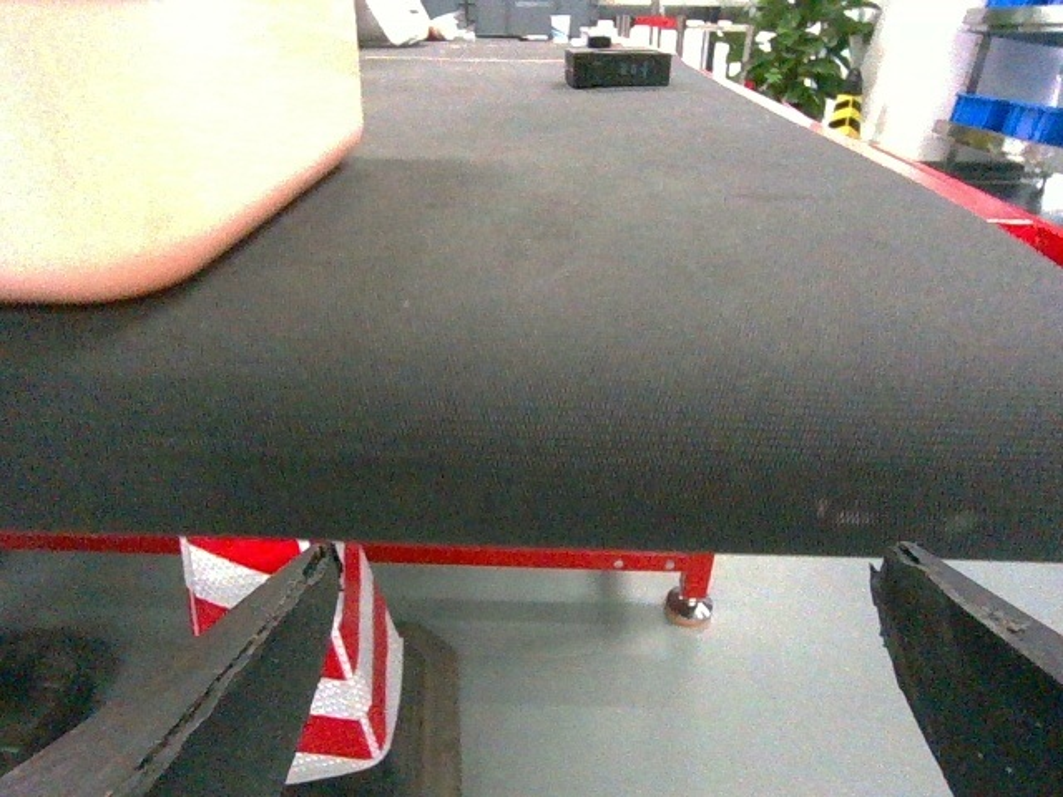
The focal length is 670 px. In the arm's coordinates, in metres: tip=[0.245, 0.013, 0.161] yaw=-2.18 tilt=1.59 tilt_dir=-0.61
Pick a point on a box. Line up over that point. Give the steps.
Box: pixel (150, 133)
Where the gripper would land: (593, 676)
Error right in the image ≈ -0.140 m
Error up in the image ≈ 0.155 m
Image right, in the arm's axes = (cos(yaw), sin(yaw)) = (cos(-2.18), sin(-2.18)) = (-0.572, -0.820)
Image up, in the arm's axes = (-sin(yaw), cos(yaw)) = (0.820, -0.572)
Move = error right * image right + error up * image up = -0.140 * (-0.572, -0.820) + 0.155 * (0.820, -0.572) = (0.207, 0.026) m
Target = tip + move = (0.245, 0.013) + (0.207, 0.026) = (0.452, 0.039) m
Distance to move = sqrt(0.207^2 + 0.026^2) = 0.209 m
Lined up before moving (within 0.02 m)? 0.209 >= 0.02, so no
